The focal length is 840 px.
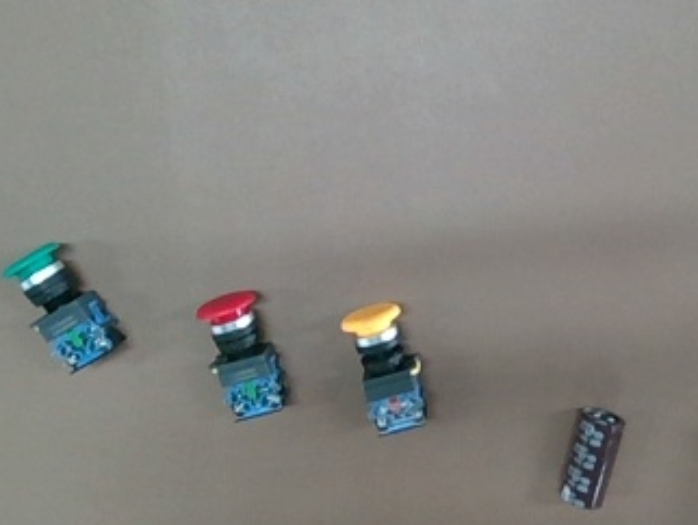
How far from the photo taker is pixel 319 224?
550mm

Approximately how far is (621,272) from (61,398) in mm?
384

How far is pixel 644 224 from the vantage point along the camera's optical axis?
52.6 centimetres

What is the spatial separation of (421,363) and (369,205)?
11.1 centimetres

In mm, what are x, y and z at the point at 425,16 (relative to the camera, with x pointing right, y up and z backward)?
(48, 152, -520)

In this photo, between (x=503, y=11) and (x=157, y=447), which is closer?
(x=503, y=11)

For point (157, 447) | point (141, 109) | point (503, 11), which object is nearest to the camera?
point (503, 11)

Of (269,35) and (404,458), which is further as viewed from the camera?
(404,458)

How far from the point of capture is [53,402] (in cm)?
59.2

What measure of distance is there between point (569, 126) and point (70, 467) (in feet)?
1.336

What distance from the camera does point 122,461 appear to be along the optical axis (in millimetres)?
594

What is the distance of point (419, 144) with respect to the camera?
0.534 metres

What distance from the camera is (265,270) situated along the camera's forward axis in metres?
0.559

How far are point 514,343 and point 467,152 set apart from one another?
13.0 centimetres

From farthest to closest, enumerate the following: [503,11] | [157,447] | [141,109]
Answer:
[157,447]
[141,109]
[503,11]

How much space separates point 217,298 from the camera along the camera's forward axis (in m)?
0.565

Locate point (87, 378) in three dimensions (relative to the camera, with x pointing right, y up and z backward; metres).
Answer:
(-0.174, -0.078, -0.586)

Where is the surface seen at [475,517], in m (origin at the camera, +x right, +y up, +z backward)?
(0.088, -0.177, -0.574)

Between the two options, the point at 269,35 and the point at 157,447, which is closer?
the point at 269,35

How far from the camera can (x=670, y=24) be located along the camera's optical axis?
1.653 ft

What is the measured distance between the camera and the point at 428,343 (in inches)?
21.88

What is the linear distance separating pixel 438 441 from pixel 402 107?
22.4 cm

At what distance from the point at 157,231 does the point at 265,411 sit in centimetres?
13.6
